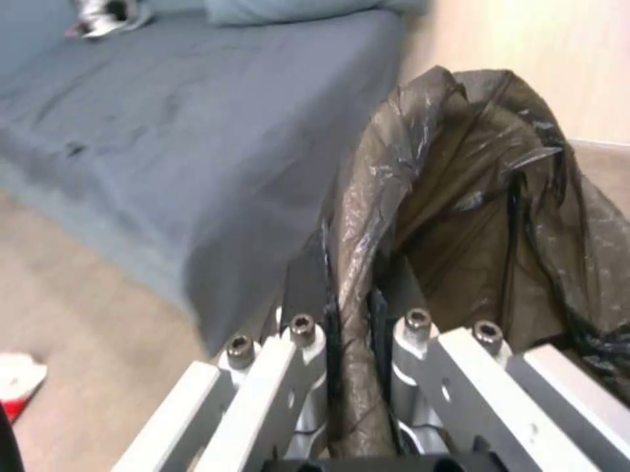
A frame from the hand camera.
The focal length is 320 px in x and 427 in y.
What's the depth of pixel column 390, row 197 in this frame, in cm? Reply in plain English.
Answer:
Seen from the camera, pixel column 390, row 197 lies at a depth of 12.2 cm.
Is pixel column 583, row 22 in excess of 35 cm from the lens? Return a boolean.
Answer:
true
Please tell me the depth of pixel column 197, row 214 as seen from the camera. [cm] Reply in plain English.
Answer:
The photo places pixel column 197, row 214 at a depth of 41.7 cm.
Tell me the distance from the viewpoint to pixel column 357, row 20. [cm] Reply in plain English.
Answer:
Judging by eye, pixel column 357, row 20 is 79.9 cm from the camera.
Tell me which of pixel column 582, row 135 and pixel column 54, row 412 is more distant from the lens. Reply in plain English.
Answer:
Between pixel column 54, row 412 and pixel column 582, row 135, the one that lies farther from the camera is pixel column 582, row 135.
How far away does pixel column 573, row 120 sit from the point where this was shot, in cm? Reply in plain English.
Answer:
The distance from the camera to pixel column 573, row 120 is 86.5 cm.
